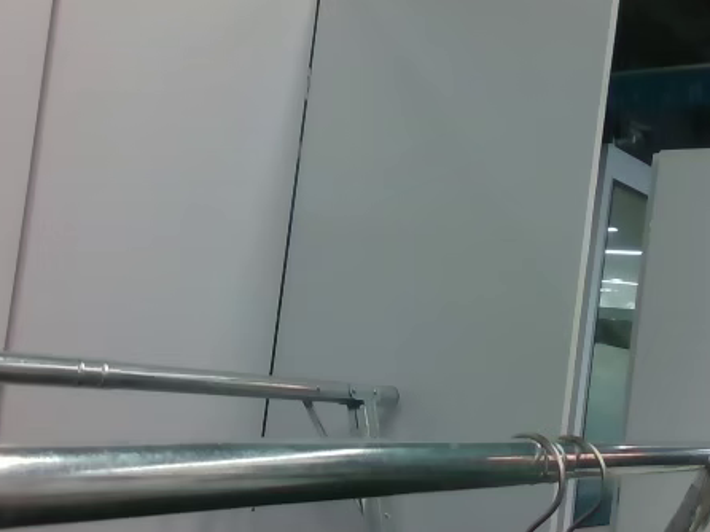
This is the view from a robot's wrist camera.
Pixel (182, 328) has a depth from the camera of 1.20 m.
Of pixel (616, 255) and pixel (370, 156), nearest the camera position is pixel (370, 156).
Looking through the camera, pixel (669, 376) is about 2.26 m away.
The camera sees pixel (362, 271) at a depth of 1.30 m.
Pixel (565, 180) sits 1.17 m from the camera.
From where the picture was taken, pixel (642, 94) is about 5.18 m away.
